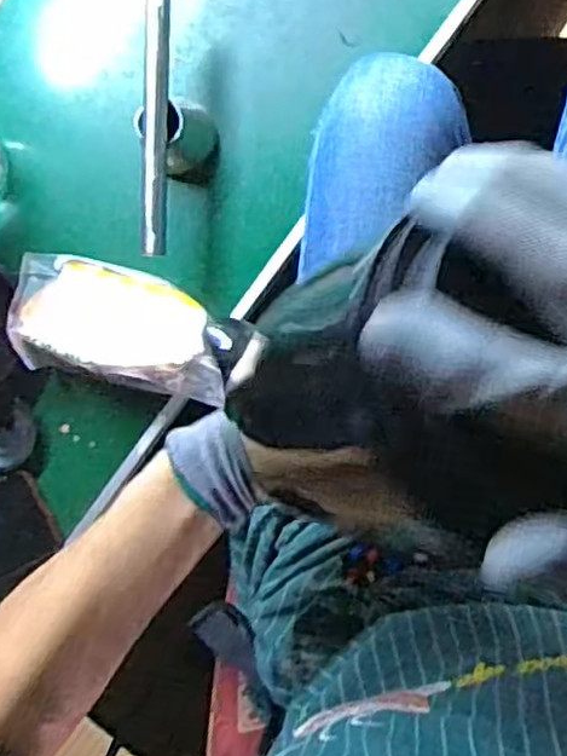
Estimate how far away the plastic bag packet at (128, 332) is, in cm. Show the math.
Edge pixels: (7, 327), (221, 374)
Actual span ≈ 17.0 cm
Apparent span = √((221 − 7)² + (374 − 327)²) = 219 px
Focal length ≈ 790 px
Depth = focal length × actual span ÷ apparent span = 790 × 17.0 ÷ 219 = 61.3 cm
